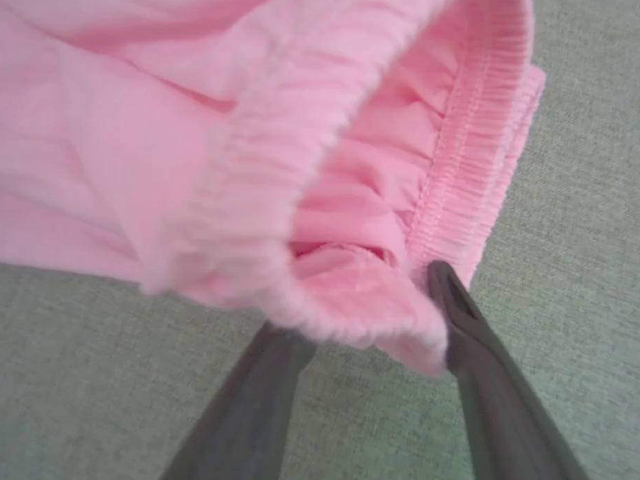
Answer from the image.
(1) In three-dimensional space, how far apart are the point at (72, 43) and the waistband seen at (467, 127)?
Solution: The estimated distance from the waistband seen at (467, 127) to the point at (72, 43) is 14.0 centimetres.
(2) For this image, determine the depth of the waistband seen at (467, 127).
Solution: The z-distance from the camera to the waistband seen at (467, 127) is 10.3 centimetres.
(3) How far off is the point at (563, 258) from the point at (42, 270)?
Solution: Measured point to point, the point at (42, 270) and the point at (563, 258) are 17.7 centimetres apart.
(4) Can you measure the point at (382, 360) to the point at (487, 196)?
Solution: The straight-line distance between the point at (382, 360) and the point at (487, 196) is 6.2 centimetres.
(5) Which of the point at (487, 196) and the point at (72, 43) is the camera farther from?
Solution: As for the point at (487, 196) and the point at (72, 43), the farther away is the point at (72, 43).
